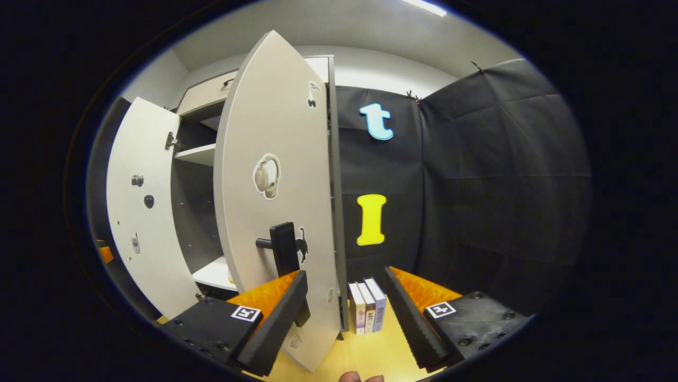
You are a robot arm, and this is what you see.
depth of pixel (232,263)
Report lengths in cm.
about 11.9 centimeters
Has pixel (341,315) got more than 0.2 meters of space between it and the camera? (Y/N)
Y
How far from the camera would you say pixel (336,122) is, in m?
about 0.359 meters
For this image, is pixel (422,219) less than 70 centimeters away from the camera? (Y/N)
N
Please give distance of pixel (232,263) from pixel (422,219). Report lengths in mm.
about 1108 millimeters
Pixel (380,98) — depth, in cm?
about 95.4 centimeters
